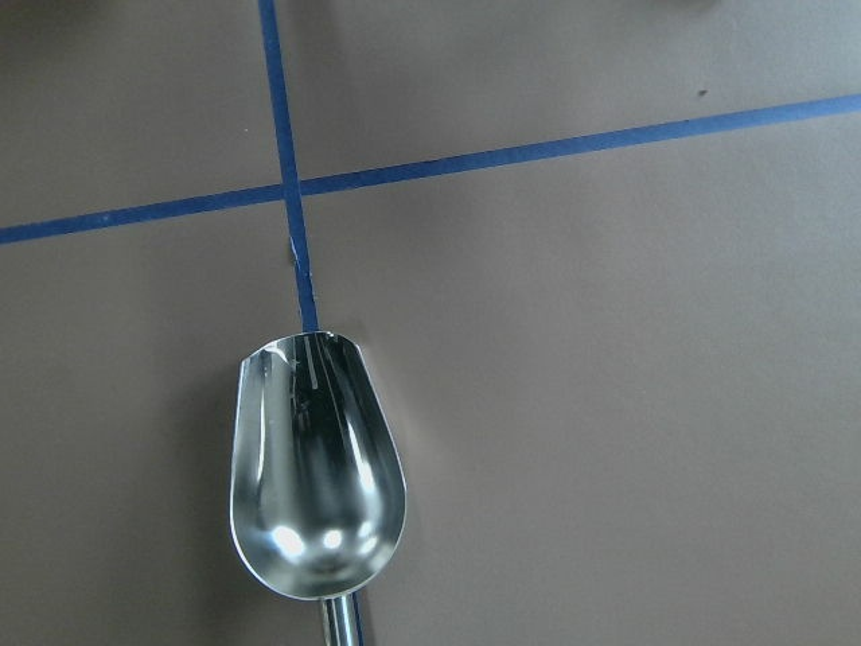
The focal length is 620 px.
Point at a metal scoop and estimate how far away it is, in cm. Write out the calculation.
Position in the image: (318, 490)
Edge pixels: (313, 599), (325, 332)
Apparent span = sqrt((325 - 313)^2 + (599 - 332)^2) = 267 px
True span ≈ 14.7 cm
Distance = focal length * true span / apparent span = 620 * 14.7 / 267 = 34.1 cm
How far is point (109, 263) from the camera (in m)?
0.388
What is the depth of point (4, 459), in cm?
38.7
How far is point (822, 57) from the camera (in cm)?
37.7
